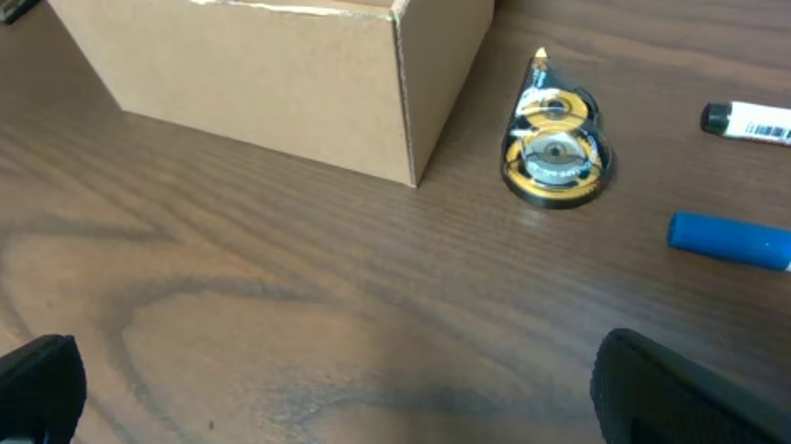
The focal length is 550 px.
Looking down the gripper's axis, the fingertips are behind the container at (305, 34) by 137 millimeters.
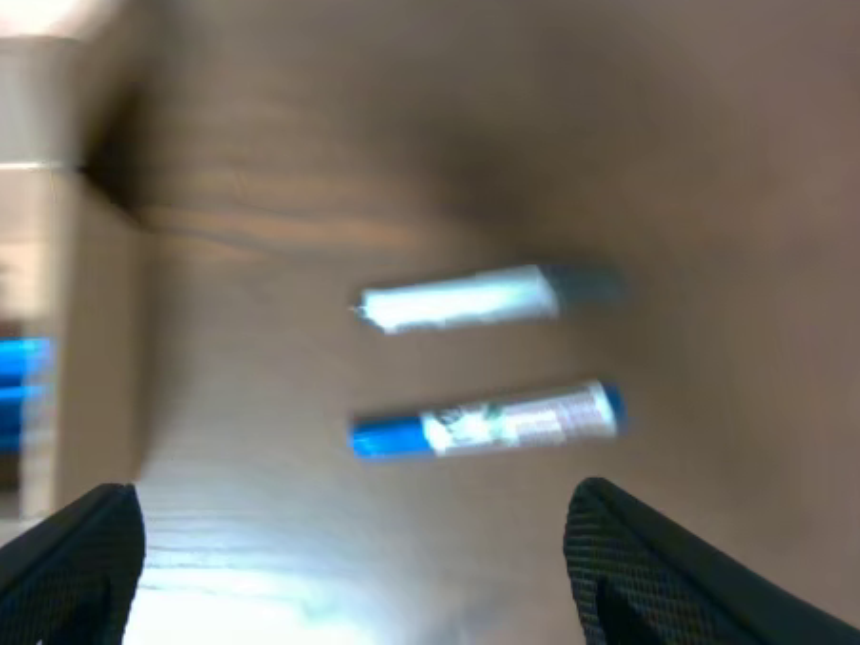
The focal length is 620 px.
Looking down the gripper's axis, the fingertips are behind the dark cap at (585, 284) by 235 millimeters.
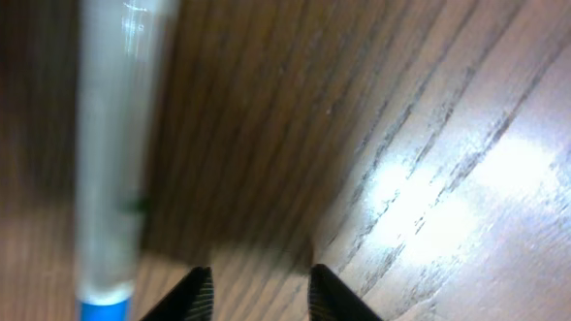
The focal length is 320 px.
Looking down the gripper's axis, the fingertips are behind the blue-tipped pen at (111, 144) by 15 millimeters.
